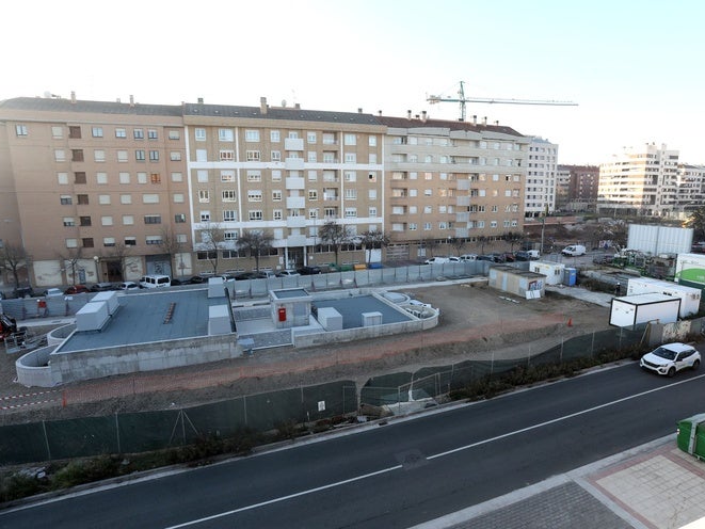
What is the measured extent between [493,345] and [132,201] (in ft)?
122

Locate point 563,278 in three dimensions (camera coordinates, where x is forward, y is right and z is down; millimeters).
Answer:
(39279, 19226, 1301)

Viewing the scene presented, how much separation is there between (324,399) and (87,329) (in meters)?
15.4

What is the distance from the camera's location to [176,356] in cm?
2176

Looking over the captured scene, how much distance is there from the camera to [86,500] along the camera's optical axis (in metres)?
12.1

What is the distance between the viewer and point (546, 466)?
12.6 metres

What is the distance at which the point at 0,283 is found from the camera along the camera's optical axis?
45279 millimetres

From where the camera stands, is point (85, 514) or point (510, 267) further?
point (510, 267)

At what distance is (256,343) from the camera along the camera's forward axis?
24.3 metres

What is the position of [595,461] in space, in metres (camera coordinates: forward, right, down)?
(12.73, 7.20, 5.82)

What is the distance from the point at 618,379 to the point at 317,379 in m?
13.1

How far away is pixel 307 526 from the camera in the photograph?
10.7m

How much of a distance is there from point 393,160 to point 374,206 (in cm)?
615

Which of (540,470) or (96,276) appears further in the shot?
(96,276)

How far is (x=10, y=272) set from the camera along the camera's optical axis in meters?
44.6

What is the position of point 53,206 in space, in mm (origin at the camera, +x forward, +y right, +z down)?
(42425, -27926, -5456)

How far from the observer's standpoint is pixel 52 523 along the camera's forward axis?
1121 cm

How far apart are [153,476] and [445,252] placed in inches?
1882

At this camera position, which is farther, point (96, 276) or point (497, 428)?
point (96, 276)

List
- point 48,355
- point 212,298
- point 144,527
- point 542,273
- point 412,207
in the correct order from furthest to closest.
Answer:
point 412,207, point 542,273, point 212,298, point 48,355, point 144,527

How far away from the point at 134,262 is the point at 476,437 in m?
40.5

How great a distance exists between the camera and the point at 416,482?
12.2 meters

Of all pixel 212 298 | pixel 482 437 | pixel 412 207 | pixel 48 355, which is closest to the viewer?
pixel 482 437
